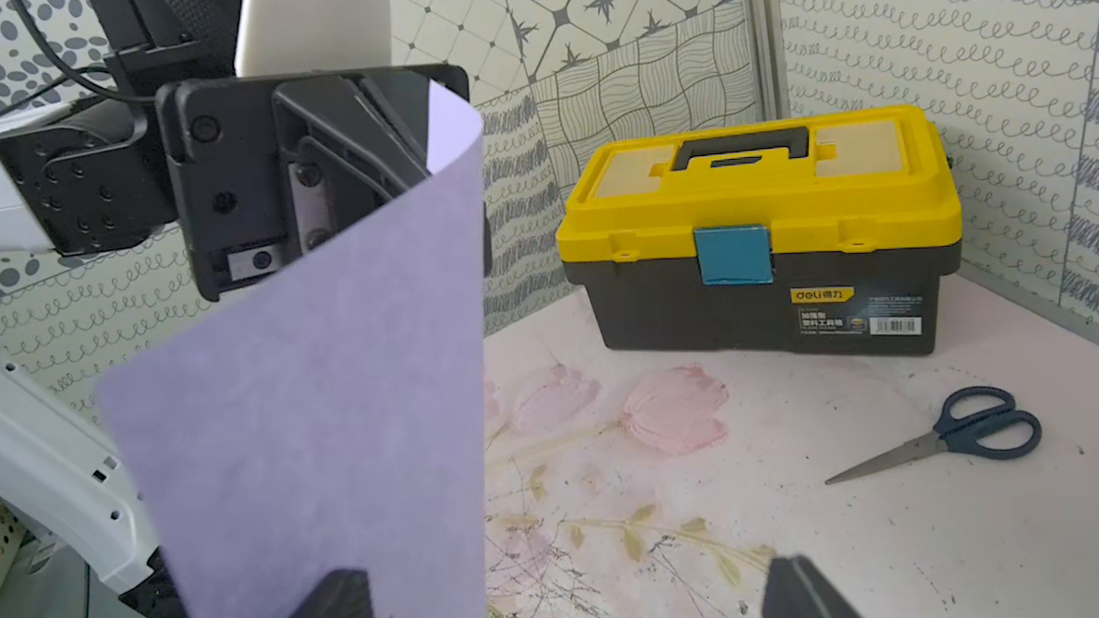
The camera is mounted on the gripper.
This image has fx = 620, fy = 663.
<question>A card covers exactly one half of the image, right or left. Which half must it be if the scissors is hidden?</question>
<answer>right</answer>
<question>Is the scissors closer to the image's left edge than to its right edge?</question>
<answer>no</answer>
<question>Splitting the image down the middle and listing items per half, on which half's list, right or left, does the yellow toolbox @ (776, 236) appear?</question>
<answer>right</answer>
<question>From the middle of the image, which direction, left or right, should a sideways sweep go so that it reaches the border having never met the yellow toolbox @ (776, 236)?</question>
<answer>left</answer>
